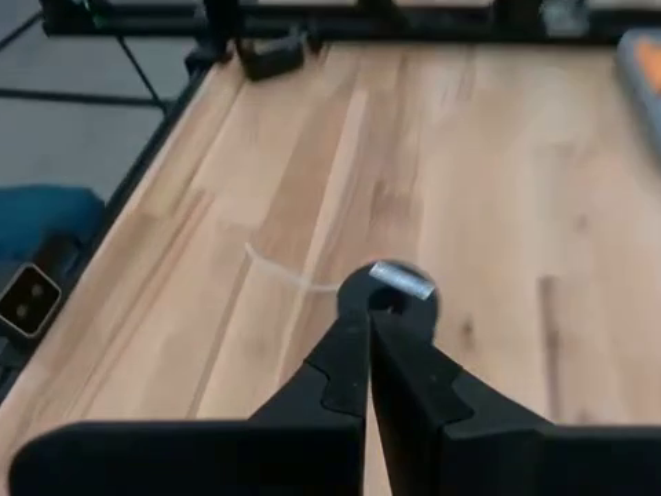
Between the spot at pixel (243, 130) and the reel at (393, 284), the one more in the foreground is the reel at (393, 284).
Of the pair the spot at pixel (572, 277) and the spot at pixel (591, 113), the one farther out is the spot at pixel (591, 113).
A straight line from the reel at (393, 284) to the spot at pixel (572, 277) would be 14.1 centimeters long.
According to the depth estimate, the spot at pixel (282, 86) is 51.2 centimeters from the camera.
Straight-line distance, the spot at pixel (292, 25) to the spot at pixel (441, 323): 41.9 centimeters.
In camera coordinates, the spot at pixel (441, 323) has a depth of 31.7 centimeters.
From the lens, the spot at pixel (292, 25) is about 54.7 centimeters away.
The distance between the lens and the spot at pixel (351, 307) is 29.2 centimeters.
